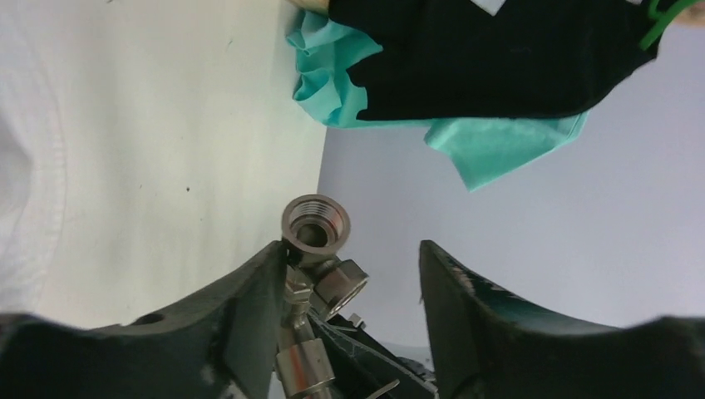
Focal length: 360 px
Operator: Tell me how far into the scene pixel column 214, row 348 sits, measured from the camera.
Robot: Looks like 7.1 cm.
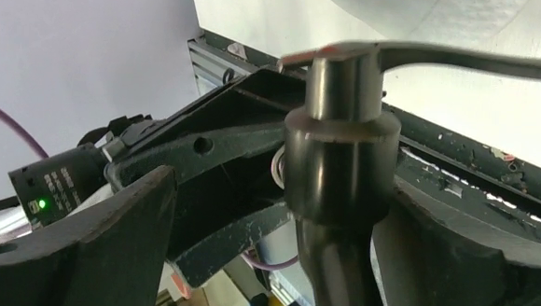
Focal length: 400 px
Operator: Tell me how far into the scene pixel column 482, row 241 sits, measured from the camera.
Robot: Looks like 7.9 cm.
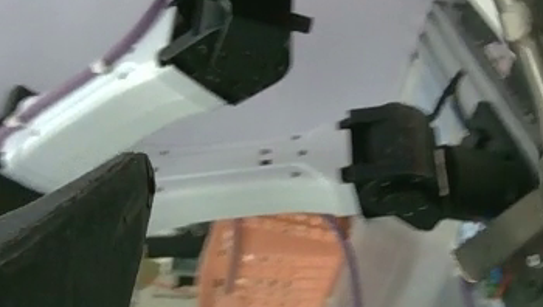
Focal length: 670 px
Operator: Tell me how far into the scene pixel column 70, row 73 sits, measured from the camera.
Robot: Looks like 82.9 cm.
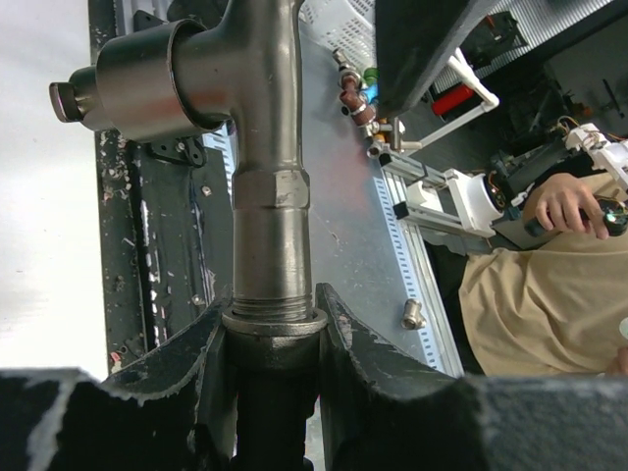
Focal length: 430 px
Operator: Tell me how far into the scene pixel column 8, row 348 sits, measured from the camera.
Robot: Looks like 28.0 cm.
